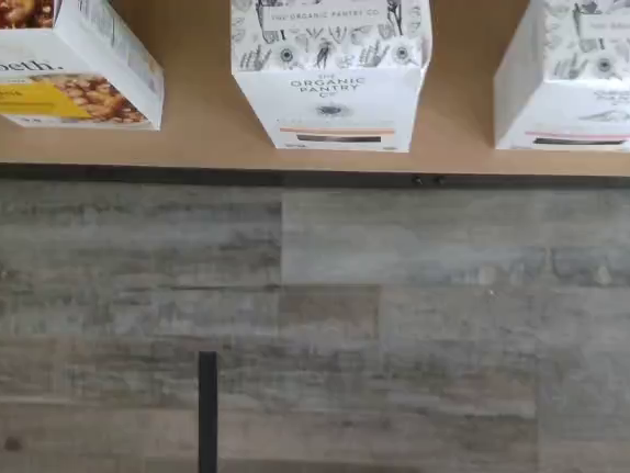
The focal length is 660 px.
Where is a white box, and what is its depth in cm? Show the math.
Location: (329, 71)
Edge pixels: (234, 75), (424, 75)
Apparent size = 424 − 234 = 190 px
Real size ≈ 11.9 cm
Distance = focal length × real size ÷ apparent size = 660 × 11.9 ÷ 190 = 41.3 cm
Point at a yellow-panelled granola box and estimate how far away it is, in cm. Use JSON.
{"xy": [54, 63], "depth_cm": 45.2}
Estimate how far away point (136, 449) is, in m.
0.65
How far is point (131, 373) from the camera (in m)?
0.66
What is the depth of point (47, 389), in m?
0.67
